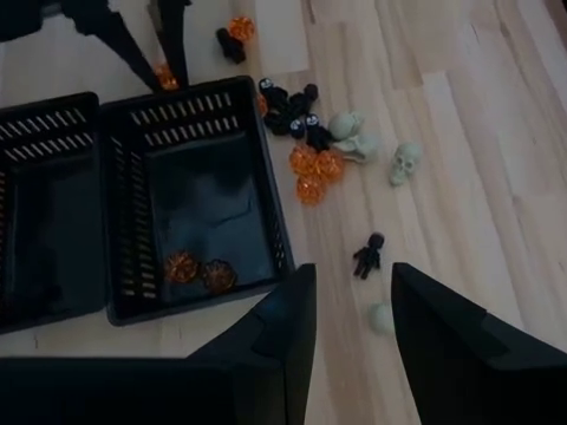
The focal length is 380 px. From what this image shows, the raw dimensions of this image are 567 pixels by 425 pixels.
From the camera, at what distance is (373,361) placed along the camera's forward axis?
0.260 meters

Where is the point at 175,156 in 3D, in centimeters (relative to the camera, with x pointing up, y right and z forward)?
(4.6, -8.7, 32.1)

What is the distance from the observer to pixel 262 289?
0.236 metres

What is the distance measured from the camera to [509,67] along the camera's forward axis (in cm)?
33.2

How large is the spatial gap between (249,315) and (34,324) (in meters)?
0.221

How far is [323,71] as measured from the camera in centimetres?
34.3

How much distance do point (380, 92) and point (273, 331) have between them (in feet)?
1.003

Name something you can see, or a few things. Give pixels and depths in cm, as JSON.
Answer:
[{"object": "skull", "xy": [406, 159], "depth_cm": 29.5}, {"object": "cream ball", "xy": [379, 318], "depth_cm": 26.7}]

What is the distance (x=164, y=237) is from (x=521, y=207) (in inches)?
10.96

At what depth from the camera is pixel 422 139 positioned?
31.4 centimetres

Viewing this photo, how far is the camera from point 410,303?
0.086m

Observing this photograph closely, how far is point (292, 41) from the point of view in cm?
35.6

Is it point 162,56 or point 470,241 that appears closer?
point 470,241

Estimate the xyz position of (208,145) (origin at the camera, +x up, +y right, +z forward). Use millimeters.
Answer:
(55, -61, 322)

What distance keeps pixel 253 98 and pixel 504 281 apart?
226 millimetres

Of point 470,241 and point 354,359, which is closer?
point 354,359

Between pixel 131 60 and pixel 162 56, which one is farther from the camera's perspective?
pixel 162 56

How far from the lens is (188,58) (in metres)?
0.357
